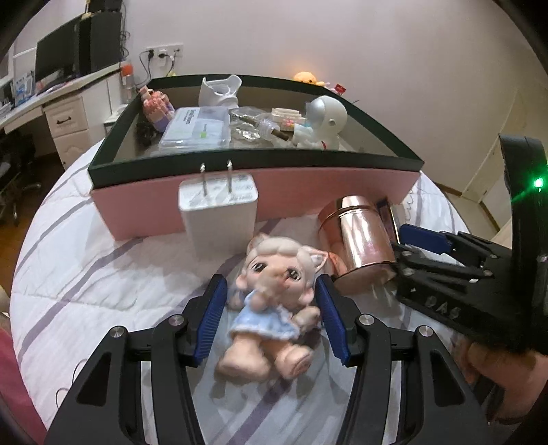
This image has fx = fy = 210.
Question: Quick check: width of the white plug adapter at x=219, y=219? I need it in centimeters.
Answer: 3.8cm or so.

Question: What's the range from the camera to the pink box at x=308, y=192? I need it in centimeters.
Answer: Roughly 14.3cm.

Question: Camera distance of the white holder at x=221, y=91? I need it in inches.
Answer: Maybe 9.3in.

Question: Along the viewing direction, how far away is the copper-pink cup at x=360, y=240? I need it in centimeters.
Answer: The depth is 11.8cm.

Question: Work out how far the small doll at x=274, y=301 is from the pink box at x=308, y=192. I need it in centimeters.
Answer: Estimated: 8.3cm.

